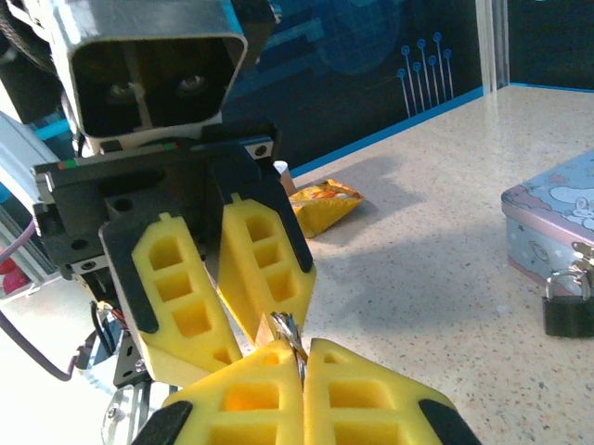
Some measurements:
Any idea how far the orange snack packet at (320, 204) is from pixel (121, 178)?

The distance is about 37.1 cm.

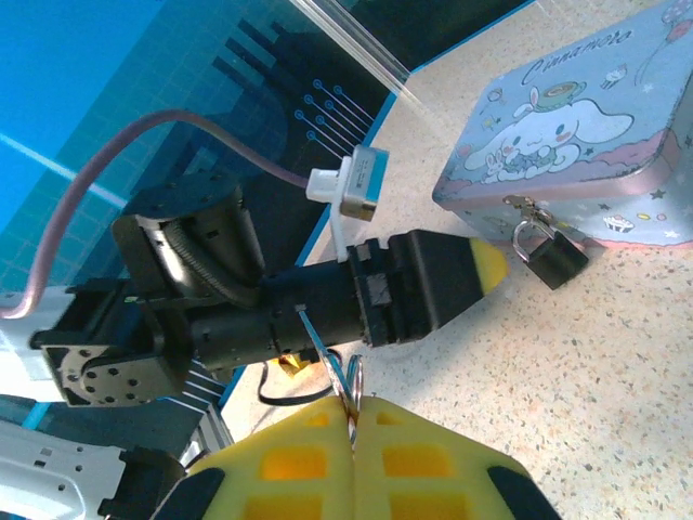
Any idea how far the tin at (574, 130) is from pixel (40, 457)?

The distance is about 48.9 cm.

